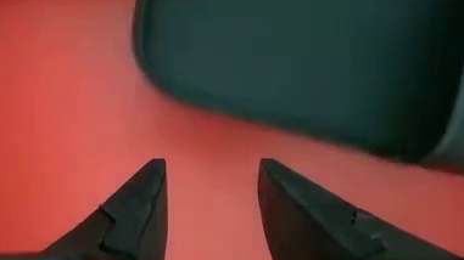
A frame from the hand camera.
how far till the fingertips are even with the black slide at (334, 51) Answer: ~7.6 cm
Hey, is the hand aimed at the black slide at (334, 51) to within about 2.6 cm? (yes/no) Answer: No
